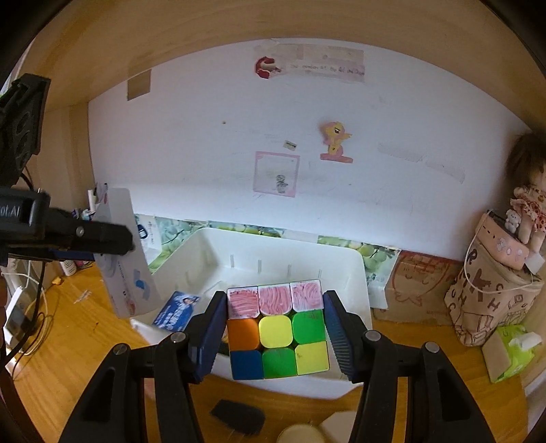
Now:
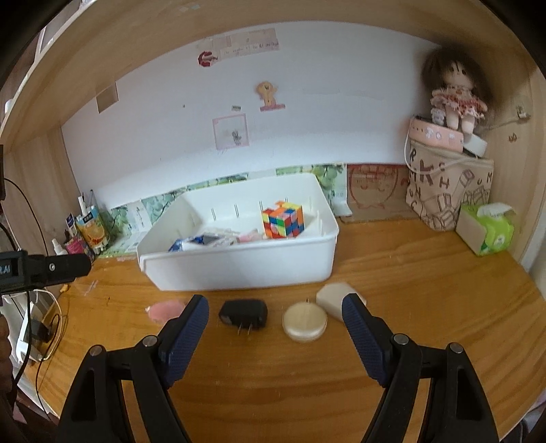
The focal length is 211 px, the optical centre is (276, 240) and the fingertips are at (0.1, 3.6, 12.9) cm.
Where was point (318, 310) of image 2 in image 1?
[317, 437]
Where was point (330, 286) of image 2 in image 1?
[338, 416]
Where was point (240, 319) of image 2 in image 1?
[233, 428]
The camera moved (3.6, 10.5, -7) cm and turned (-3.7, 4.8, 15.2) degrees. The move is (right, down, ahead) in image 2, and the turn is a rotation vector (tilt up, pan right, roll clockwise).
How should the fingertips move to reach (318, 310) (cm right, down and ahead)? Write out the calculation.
Same point in image 1: (317, 437)
Lens distortion: too large to triangulate
Depth ≈ 24.0 cm
Right of the camera ≈ 5.0 cm
Down from the camera ≈ 8.3 cm
Offset = (right, down, depth) − fingertips = (5.0, 8.3, 24.0) − (0.1, 3.6, 12.9) = (4.9, 4.7, 11.1) cm
Would the fingertips close on that exact spot? no
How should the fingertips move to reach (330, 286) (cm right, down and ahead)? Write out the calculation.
Same point in image 1: (338, 416)
Lens distortion: too large to triangulate
Depth ≈ 25.7 cm
Right of the camera ≈ 6.9 cm
Down from the camera ≈ 5.8 cm
Offset = (right, down, depth) − fingertips = (6.9, 5.8, 25.7) − (0.1, 3.6, 12.9) = (6.8, 2.2, 12.8) cm
Would the fingertips close on that exact spot? no
